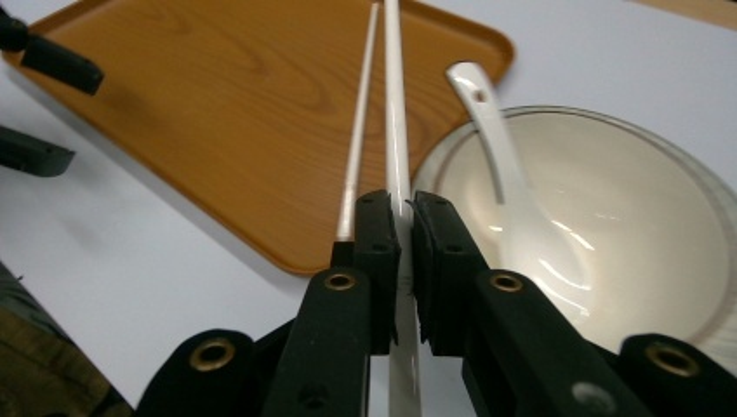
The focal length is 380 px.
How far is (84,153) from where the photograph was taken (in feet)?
0.884

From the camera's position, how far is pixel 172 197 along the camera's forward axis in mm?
249

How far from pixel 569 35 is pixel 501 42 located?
72 mm

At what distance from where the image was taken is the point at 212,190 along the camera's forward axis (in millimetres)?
249

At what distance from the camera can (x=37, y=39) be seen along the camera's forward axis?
0.767ft

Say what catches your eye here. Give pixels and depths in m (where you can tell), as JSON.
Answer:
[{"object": "white chopstick", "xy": [395, 112]}, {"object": "white spoon", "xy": [499, 164], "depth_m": 0.175}]

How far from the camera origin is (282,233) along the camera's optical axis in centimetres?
23.1

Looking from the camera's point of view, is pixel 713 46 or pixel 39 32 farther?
pixel 39 32

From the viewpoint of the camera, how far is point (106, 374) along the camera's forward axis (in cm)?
19.3

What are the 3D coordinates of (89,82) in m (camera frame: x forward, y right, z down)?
(0.253, -0.188, -0.085)

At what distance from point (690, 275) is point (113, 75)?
0.400 m

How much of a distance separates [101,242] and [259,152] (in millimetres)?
113

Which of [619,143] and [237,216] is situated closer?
[619,143]

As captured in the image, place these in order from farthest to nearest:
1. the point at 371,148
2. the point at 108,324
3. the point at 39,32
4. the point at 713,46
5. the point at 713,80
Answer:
1. the point at 39,32
2. the point at 713,46
3. the point at 713,80
4. the point at 371,148
5. the point at 108,324

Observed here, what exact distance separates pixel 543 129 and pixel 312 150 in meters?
0.149

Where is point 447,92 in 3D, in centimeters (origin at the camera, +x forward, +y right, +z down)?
(29.3, 6.2, -8.9)

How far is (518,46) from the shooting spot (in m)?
0.325

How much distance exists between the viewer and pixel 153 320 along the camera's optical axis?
0.679ft
